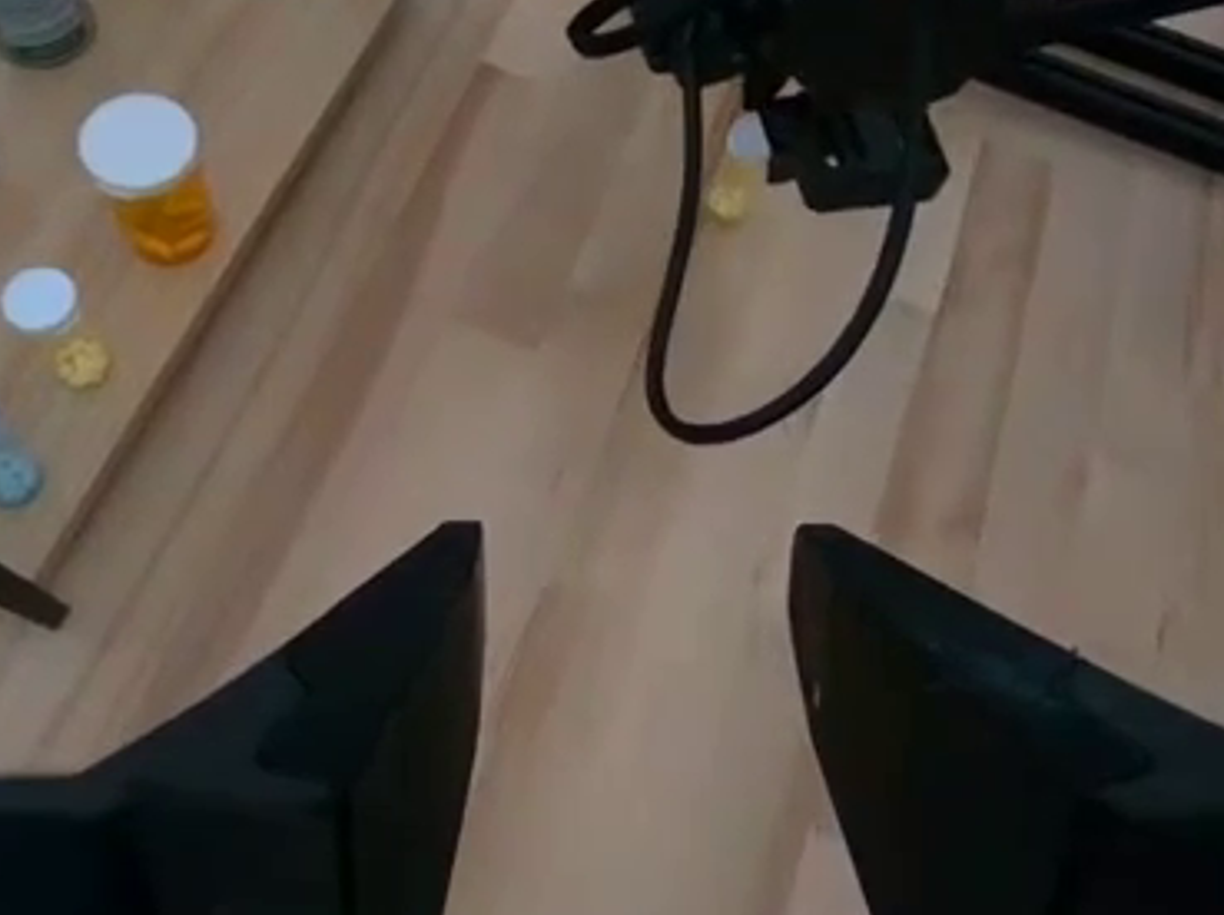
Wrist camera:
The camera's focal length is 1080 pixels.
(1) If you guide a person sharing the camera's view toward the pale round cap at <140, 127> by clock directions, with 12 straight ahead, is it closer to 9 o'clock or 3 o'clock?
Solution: 9 o'clock
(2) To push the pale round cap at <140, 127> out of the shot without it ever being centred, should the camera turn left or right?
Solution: right
